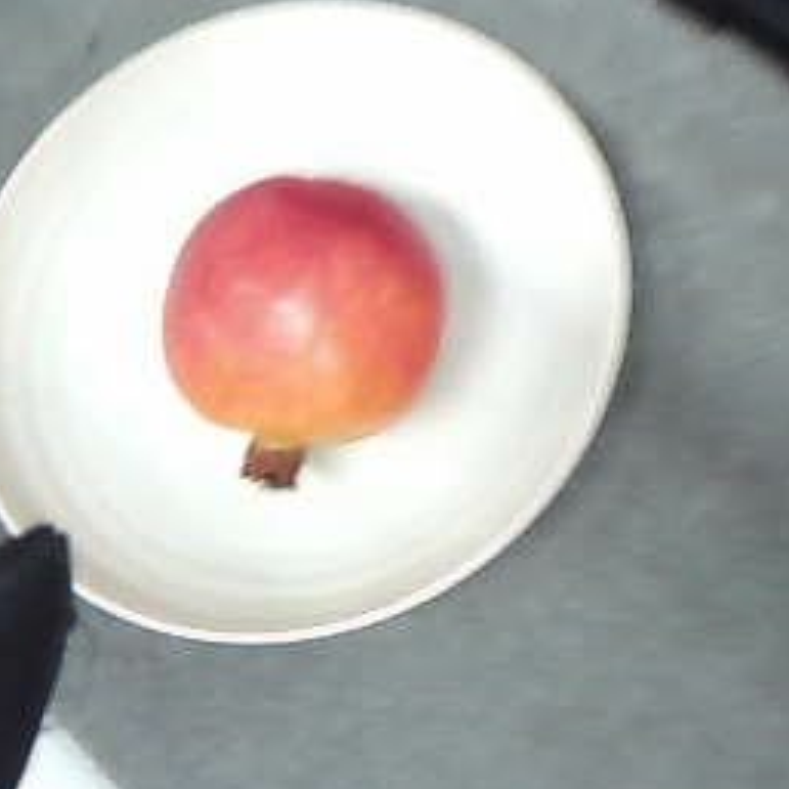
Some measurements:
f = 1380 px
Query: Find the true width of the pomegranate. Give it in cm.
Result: 7.7 cm
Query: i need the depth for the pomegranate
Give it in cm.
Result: 36.2 cm
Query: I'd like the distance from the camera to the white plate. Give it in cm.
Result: 45.7 cm
